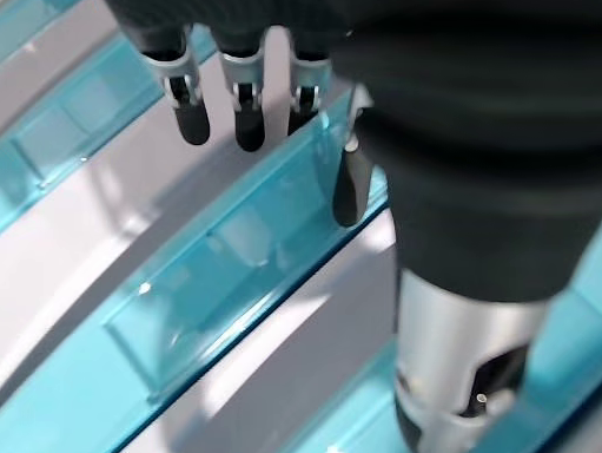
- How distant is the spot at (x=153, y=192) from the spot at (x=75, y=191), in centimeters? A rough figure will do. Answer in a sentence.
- The actual distance between the spot at (x=75, y=191) and the spot at (x=153, y=192) is close to 5 cm.
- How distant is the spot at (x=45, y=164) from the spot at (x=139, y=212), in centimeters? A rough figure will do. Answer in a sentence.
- The actual distance between the spot at (x=139, y=212) and the spot at (x=45, y=164) is close to 7 cm.
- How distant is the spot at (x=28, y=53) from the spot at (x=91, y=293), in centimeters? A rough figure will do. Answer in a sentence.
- The actual distance between the spot at (x=91, y=293) and the spot at (x=28, y=53) is close to 21 cm.
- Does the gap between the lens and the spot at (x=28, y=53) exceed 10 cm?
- Yes.
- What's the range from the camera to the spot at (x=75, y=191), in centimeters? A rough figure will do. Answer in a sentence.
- The spot at (x=75, y=191) has a depth from the camera of 20 cm.
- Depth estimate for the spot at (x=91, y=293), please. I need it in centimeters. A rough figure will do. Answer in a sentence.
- Along the camera's viewing axis, the spot at (x=91, y=293) is 18 cm out.
